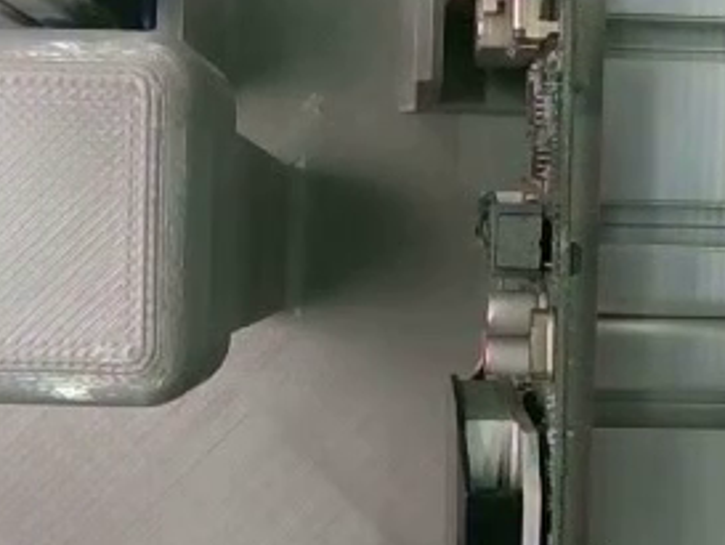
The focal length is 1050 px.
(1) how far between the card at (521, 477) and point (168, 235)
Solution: 3.0 inches
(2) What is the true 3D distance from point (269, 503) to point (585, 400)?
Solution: 2.8 inches
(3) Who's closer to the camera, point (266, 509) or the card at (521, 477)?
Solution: the card at (521, 477)
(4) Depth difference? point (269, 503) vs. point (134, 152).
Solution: 5.6 inches
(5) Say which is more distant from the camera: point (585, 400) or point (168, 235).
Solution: point (585, 400)
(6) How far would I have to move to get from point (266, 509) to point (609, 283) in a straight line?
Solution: 3.4 inches
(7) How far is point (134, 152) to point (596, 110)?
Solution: 6.3 inches
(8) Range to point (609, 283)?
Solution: 8.8 inches
